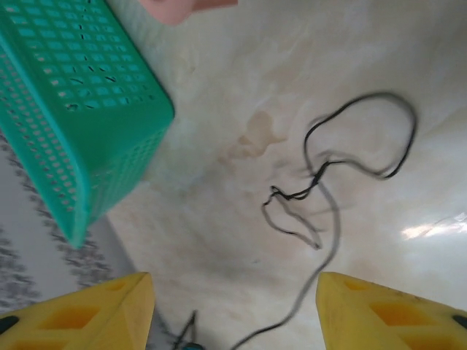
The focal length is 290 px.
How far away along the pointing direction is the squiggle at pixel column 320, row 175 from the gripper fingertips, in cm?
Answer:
Approximately 9.3 cm
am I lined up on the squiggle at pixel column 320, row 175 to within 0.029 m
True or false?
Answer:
False
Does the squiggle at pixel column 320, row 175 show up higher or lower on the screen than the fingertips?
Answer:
Higher
